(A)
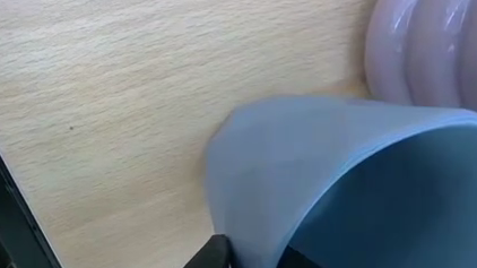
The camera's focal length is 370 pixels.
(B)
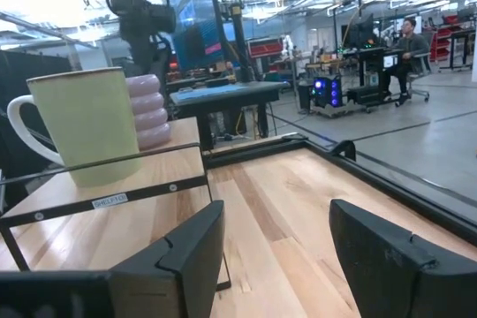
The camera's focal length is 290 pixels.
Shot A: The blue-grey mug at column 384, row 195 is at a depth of 6 inches.
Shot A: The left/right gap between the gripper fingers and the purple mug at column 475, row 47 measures 3 inches right.
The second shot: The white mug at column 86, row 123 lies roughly 10 inches from the fingertips.
